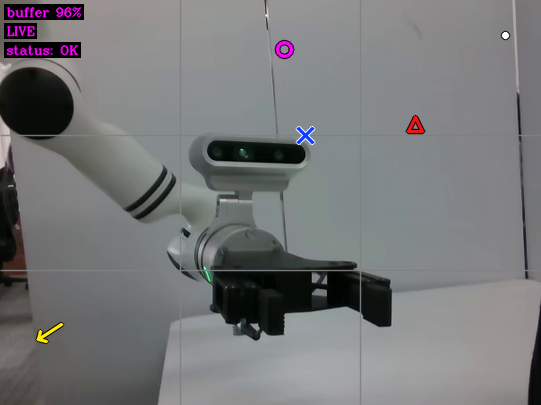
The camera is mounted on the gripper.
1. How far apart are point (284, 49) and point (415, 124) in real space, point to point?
~0.245 m
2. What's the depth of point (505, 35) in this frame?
~0.889 m
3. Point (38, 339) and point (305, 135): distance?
~0.524 m
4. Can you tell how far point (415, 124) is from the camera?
~0.886 m
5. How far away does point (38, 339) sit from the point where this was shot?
~0.849 m
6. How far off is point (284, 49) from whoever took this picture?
~0.864 m
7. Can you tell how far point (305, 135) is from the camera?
~0.874 m
